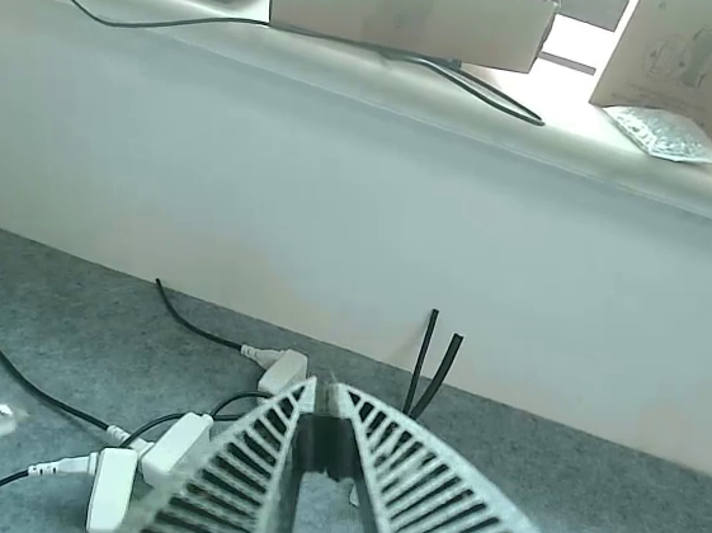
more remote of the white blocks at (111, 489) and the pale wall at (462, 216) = the pale wall
